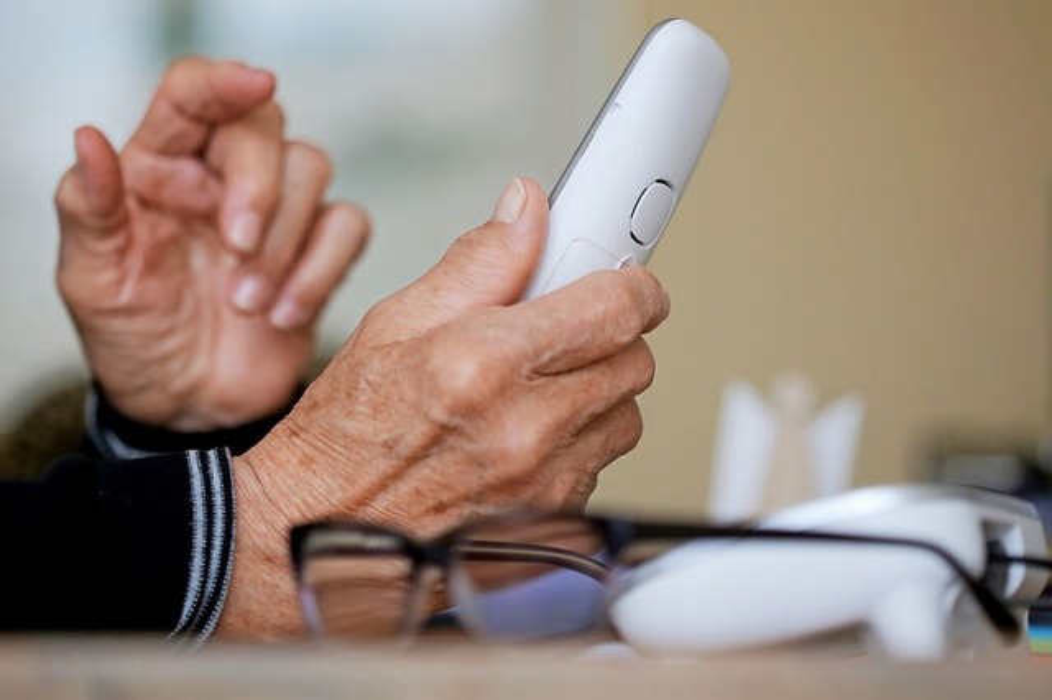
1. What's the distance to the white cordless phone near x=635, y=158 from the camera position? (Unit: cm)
About 83.0 centimeters.
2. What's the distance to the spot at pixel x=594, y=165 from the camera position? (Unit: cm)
About 83.0 centimeters.
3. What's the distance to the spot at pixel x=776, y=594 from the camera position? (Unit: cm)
About 61.7 centimeters.
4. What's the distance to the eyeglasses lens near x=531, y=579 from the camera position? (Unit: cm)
About 63.8 centimeters.
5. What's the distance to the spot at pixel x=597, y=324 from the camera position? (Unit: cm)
About 78.9 centimeters.
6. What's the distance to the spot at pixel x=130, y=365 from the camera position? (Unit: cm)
About 118.0 centimeters.
